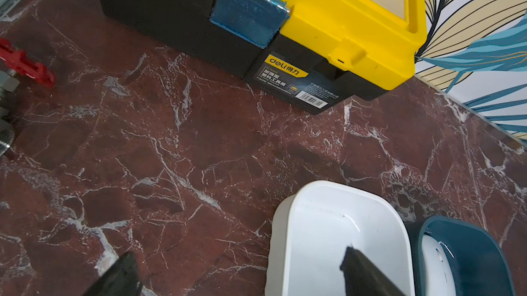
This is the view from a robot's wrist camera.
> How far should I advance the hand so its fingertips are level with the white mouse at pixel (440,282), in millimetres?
148 millimetres more.
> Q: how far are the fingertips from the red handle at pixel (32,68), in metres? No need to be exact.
Looks like 0.26 metres.
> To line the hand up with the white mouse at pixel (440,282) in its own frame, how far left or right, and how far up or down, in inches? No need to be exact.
It's 11 inches right and 10 inches down in the gripper's frame.
